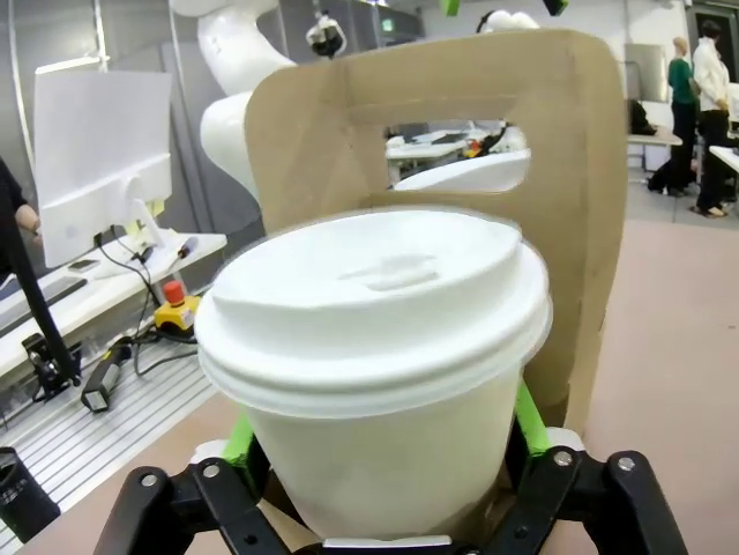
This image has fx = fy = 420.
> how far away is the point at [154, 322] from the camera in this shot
The point at [154, 322] sits about 0.810 metres away.
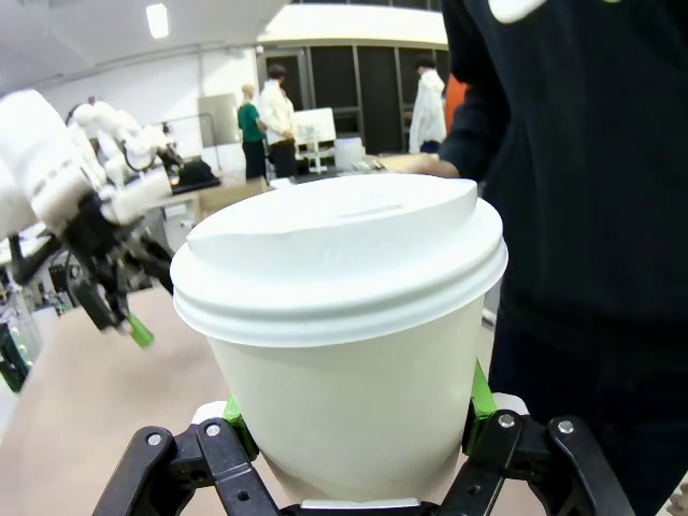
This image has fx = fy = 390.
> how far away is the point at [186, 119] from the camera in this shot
The point at [186, 119] sits about 5.519 metres away.
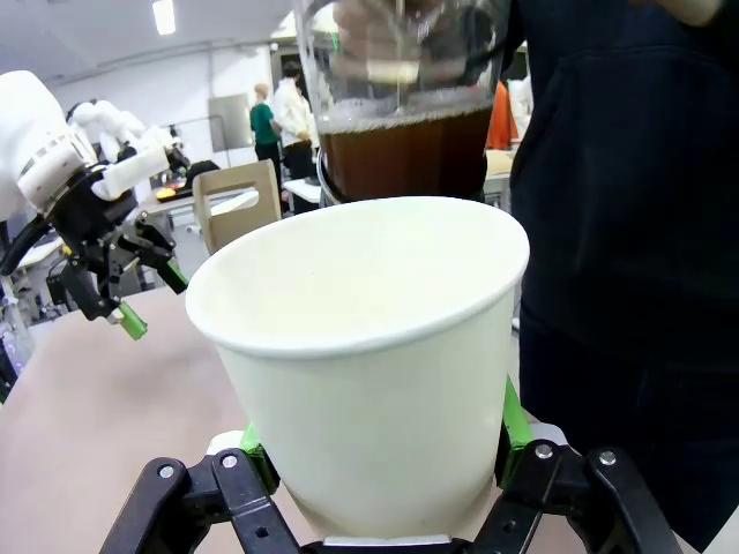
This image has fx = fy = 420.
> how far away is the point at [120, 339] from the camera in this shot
The point at [120, 339] sits about 0.575 metres away.
